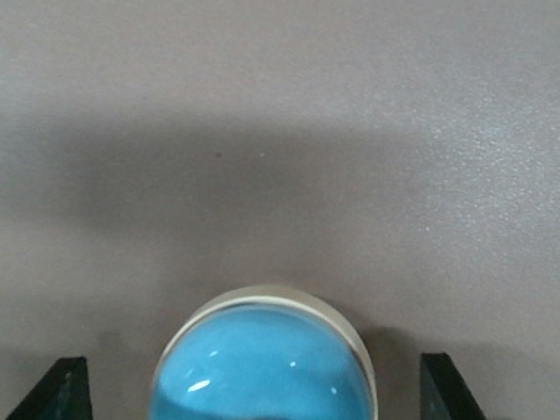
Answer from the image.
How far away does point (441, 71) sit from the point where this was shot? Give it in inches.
6.2in
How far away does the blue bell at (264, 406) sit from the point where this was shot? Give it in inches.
5.4in
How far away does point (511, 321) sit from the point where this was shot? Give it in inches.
6.3in
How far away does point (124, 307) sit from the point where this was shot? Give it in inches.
6.8in
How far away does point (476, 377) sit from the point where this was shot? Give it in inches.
6.4in
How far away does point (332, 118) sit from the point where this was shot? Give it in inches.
6.4in
